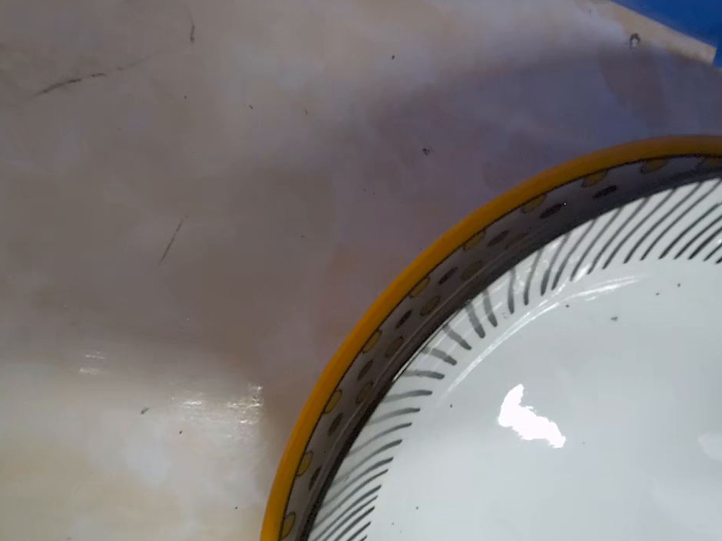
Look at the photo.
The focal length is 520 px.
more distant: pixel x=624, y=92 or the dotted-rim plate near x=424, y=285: pixel x=624, y=92
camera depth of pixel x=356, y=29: 13.3 centimetres
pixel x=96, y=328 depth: 13.7 centimetres
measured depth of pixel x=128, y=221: 13.3 centimetres
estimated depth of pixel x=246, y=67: 13.0 centimetres
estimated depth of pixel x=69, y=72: 12.5 centimetres
